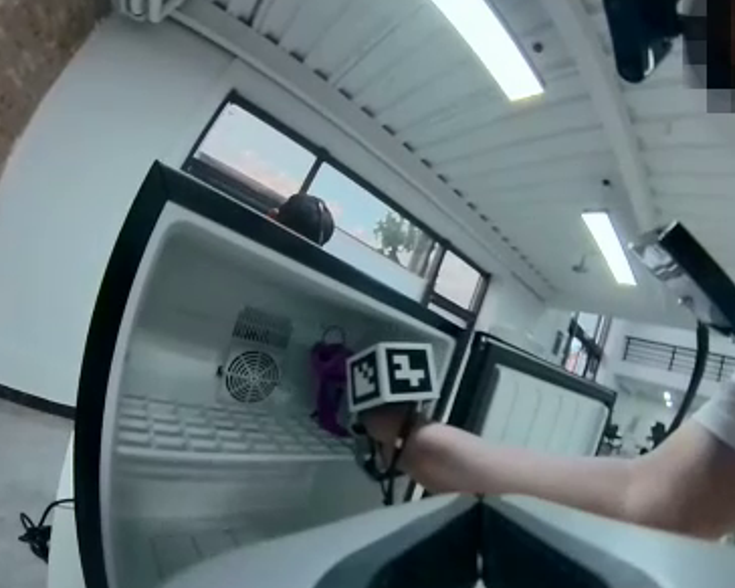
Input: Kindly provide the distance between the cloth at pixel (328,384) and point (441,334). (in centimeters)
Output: 18.2 centimetres
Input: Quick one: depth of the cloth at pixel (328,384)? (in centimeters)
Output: 44.7 centimetres
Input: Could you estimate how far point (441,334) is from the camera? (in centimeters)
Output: 38.8 centimetres
